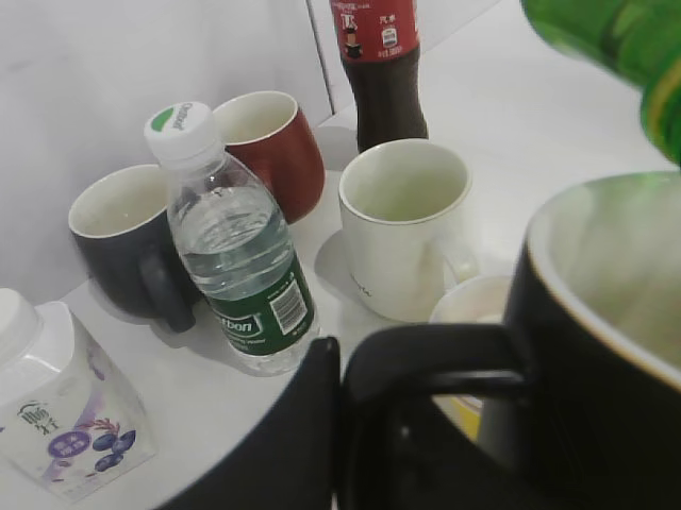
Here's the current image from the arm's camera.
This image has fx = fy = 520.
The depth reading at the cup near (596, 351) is seven centimetres.
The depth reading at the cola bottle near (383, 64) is thirty-seven centimetres.
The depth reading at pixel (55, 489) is twenty-eight centimetres.
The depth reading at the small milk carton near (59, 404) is twenty-five centimetres.
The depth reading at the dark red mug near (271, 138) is thirty-eight centimetres.
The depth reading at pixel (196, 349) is thirty-six centimetres.
